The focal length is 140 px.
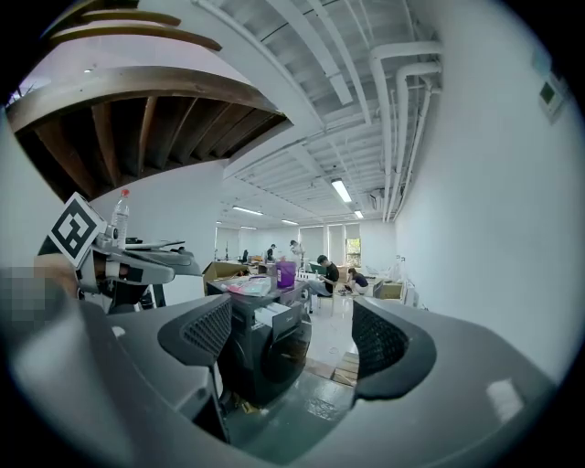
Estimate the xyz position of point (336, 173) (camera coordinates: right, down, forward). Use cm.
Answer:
(79.9, -101.5, 227.0)

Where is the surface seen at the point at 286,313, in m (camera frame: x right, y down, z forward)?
(-0.022, 0.371, 0.561)

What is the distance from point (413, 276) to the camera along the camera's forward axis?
2115 mm

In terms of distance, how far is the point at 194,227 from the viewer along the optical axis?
1.61m

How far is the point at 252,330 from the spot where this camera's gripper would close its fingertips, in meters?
0.64

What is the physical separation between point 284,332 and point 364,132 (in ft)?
7.17

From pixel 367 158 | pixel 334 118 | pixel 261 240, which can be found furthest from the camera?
pixel 261 240

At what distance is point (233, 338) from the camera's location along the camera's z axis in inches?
24.12

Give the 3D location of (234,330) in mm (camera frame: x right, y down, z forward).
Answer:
(-301, 527, 607)

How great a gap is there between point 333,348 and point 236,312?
172.8 centimetres

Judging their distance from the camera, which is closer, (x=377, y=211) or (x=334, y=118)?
(x=334, y=118)

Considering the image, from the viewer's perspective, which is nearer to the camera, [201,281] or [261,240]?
[201,281]

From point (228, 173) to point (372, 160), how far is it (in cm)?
246.8

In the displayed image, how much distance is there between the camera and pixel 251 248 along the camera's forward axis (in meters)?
5.51

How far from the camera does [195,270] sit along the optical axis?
0.54m

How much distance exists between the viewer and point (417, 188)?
5.757 feet

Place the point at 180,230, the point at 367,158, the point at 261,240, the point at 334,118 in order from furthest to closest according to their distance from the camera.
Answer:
the point at 261,240 → the point at 367,158 → the point at 180,230 → the point at 334,118

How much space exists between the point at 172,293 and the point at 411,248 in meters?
3.58

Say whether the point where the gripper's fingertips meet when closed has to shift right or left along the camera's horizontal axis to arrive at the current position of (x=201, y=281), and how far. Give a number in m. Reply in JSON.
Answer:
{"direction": "left", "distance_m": 0.416}

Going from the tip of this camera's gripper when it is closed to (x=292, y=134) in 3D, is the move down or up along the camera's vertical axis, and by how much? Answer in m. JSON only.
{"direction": "up", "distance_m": 1.117}

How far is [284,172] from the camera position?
102.08 inches

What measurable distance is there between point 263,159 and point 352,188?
7.446 feet

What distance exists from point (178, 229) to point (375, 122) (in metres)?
2.69

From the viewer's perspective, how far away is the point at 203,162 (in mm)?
1557

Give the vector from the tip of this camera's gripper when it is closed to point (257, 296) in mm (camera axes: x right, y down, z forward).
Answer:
(-177, 303, 587)

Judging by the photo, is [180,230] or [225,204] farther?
[225,204]

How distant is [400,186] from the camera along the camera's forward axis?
90.60 inches
